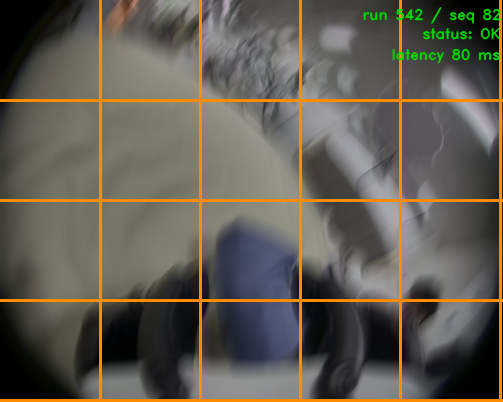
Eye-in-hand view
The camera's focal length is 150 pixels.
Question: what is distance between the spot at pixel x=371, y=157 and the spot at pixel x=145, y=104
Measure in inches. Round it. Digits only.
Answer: 331

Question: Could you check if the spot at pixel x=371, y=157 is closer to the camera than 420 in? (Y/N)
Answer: Y

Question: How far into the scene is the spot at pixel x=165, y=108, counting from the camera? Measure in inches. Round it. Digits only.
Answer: 9

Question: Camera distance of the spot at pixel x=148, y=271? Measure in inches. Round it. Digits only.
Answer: 4

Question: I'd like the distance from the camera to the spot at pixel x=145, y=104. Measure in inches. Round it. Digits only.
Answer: 7

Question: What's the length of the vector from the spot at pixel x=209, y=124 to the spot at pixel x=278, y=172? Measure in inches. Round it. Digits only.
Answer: 13

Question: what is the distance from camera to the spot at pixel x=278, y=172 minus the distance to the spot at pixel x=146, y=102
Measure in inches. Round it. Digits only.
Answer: 16

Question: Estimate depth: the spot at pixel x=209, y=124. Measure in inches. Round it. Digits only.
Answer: 13

